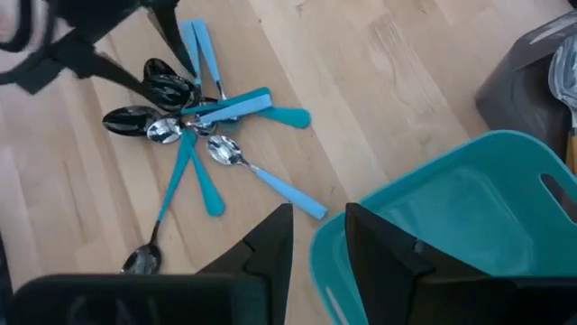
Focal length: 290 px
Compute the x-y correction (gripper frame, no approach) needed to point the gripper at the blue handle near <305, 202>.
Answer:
Right: 0.5 cm and down: 9.3 cm
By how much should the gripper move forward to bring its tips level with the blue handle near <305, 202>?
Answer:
18.4 cm
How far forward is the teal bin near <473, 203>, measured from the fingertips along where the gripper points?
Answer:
16.1 cm
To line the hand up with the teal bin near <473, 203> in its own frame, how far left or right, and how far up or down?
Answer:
Right: 17.2 cm and down: 8.2 cm
